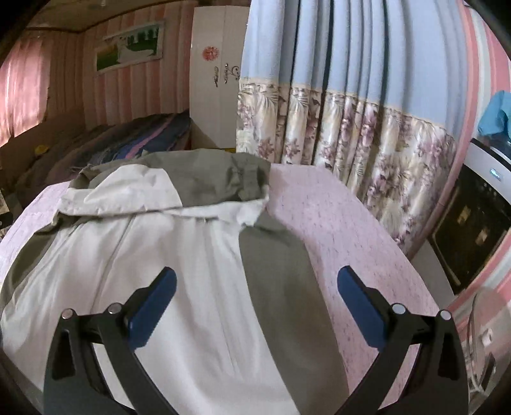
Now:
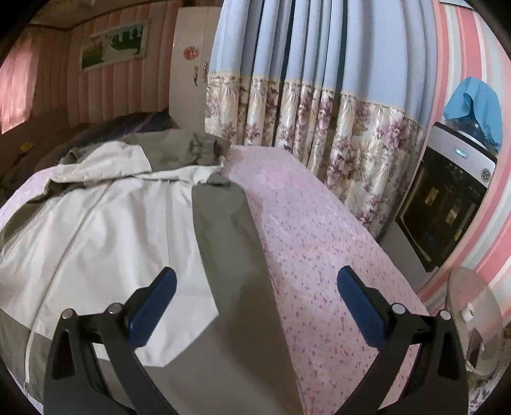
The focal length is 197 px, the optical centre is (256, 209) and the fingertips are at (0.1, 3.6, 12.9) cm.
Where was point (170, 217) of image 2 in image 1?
[215, 279]
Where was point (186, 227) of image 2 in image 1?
[240, 297]
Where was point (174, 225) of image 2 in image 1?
[223, 291]
